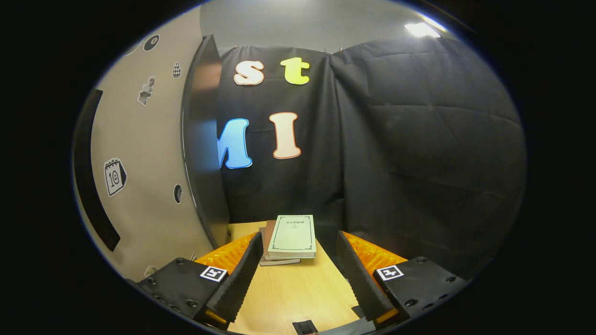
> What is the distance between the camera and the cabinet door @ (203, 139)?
about 39.1 centimetres
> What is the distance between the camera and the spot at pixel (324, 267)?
about 44.5 centimetres
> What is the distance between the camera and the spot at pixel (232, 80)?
about 69.3 centimetres
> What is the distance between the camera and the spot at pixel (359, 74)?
about 66.3 centimetres
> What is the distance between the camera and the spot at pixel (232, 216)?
about 79.1 centimetres
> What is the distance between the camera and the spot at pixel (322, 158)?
about 88.5 centimetres
